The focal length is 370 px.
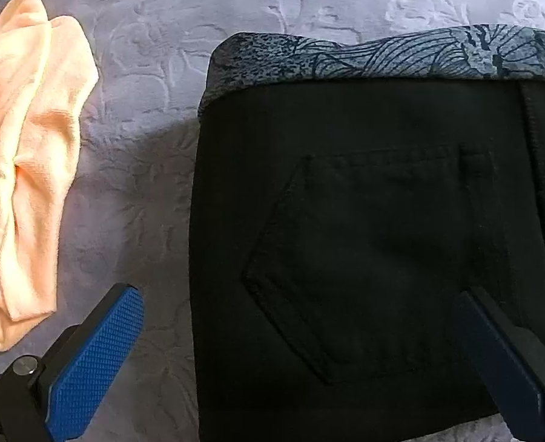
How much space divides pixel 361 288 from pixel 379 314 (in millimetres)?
14

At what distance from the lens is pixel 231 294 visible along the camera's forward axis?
6.02 inches

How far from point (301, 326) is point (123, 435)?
0.179m

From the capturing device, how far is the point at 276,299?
15.1 centimetres

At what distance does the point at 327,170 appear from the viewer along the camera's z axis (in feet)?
0.511

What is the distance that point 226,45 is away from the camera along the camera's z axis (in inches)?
6.95

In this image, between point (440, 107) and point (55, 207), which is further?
point (55, 207)

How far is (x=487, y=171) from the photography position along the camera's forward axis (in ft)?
0.503

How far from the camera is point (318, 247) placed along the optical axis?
0.499 feet

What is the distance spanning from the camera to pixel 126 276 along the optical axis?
9.15 inches

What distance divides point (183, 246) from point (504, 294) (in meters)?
0.183

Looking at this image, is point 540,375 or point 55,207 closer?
point 540,375

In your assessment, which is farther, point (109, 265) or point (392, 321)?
point (109, 265)

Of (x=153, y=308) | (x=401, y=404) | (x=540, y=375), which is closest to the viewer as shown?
(x=540, y=375)

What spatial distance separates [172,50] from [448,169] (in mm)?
215

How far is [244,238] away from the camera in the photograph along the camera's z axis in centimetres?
15.6

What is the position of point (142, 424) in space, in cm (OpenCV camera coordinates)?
(-9.0, 14.1, 22.0)

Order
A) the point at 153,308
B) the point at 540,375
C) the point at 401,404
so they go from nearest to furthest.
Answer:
the point at 540,375
the point at 401,404
the point at 153,308

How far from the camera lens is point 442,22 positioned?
23.3cm

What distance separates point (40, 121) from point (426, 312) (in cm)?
28.9

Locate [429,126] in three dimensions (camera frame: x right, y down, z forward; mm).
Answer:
(72, -42, 156)

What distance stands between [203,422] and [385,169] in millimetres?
143

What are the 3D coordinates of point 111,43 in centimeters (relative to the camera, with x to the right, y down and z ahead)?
(-13.9, -14.5, 26.9)
